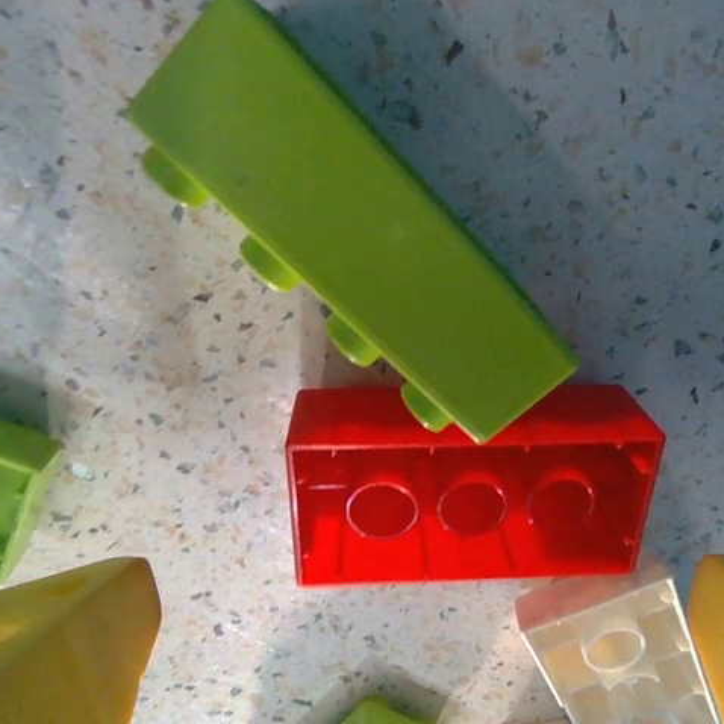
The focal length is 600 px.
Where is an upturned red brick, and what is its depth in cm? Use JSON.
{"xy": [473, 482], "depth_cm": 10.4}
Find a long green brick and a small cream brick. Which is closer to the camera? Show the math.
Long green brick: at (344, 224), depth ~ 7.3 cm
Small cream brick: at (617, 656), depth ~ 12.6 cm
Compare the depths: 7.3 < 12.6
Closer: long green brick
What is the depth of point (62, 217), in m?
0.100
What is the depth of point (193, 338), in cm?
11.1
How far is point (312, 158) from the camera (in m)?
0.069
